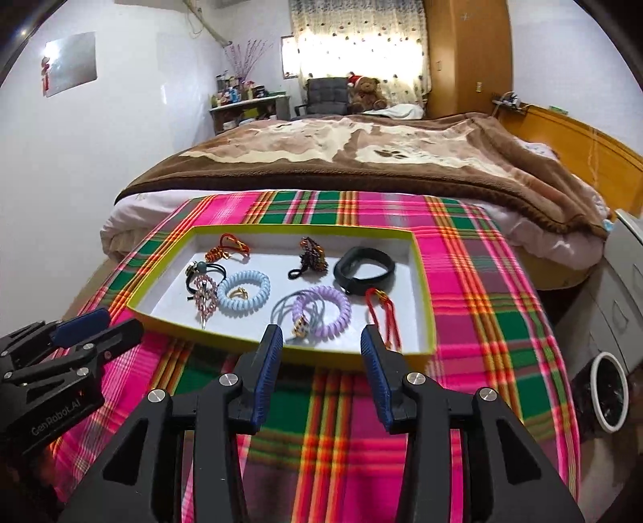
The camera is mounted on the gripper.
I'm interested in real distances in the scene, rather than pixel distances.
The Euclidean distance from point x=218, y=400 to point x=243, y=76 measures 296.0 centimetres.
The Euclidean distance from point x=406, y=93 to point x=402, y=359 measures 271.3 centimetres.
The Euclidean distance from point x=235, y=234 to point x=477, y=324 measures 28.6 centimetres.
